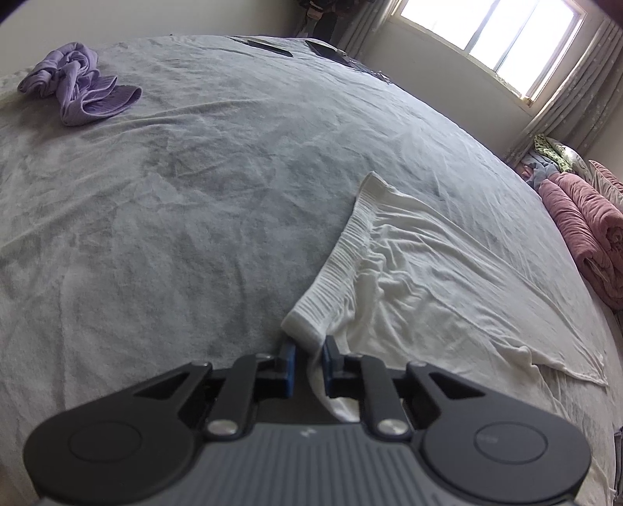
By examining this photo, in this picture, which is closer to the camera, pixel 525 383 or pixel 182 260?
pixel 182 260

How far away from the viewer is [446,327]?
0.227 metres

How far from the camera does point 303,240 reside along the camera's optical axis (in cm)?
23.0

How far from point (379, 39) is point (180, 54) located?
216.3cm

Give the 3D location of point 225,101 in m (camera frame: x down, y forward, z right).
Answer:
(-0.239, 0.343, -0.113)

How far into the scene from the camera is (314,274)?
21.2 centimetres

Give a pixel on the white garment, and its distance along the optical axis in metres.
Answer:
(409, 280), 0.234 metres

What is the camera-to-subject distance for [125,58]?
356 millimetres

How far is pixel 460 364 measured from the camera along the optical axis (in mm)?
214

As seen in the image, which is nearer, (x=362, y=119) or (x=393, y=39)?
(x=362, y=119)

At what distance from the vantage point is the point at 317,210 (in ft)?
0.854

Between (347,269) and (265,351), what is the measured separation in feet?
0.288

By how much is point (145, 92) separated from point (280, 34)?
7.182 feet

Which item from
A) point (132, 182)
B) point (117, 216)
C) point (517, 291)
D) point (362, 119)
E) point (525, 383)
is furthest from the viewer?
point (362, 119)

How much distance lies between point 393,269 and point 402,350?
0.071 m

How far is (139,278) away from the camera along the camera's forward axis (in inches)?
6.15

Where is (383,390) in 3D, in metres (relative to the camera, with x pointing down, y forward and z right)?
(0.033, 0.077, 0.022)

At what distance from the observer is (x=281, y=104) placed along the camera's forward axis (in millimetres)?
401

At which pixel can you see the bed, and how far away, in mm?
[175,194], 210 mm
